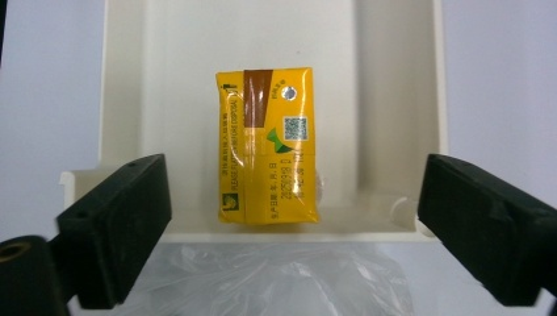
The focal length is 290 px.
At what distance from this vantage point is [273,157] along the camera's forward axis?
0.369ft

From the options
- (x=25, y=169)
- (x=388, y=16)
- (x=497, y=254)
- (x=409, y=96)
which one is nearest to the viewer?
(x=497, y=254)

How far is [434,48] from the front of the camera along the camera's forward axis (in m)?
0.148

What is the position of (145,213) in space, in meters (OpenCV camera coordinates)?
(-0.036, 0.015, 0.077)

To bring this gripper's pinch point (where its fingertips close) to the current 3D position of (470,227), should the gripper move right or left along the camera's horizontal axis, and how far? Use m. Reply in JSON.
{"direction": "right", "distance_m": 0.040}

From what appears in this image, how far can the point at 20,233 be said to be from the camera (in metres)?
0.212

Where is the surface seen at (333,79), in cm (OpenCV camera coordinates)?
(4.4, -6.2, 22.8)

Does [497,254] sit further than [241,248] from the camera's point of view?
No

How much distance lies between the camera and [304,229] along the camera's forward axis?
0.480ft

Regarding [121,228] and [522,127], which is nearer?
[121,228]

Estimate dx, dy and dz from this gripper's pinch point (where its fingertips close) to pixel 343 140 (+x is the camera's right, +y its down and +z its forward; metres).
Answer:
(0.042, -0.020, 0.111)

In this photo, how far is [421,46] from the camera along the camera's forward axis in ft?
0.518

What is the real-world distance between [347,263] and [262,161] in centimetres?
13.9

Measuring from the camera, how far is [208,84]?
0.736ft

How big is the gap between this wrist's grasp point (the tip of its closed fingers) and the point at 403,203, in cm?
8.2

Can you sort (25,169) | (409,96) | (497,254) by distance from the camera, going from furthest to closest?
(25,169), (409,96), (497,254)

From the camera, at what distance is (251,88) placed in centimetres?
11.6

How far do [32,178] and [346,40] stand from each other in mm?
268

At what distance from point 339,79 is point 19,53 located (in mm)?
255

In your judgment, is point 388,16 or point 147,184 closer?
point 147,184

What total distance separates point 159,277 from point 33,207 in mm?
112

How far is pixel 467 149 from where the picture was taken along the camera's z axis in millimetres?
228

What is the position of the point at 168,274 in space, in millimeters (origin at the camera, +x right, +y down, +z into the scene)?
(-78, 83, 203)

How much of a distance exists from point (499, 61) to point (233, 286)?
0.278 m

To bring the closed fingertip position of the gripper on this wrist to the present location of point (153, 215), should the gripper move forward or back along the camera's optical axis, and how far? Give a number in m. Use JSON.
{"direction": "back", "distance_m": 0.031}

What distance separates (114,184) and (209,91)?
164 mm

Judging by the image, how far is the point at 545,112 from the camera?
9.12 inches
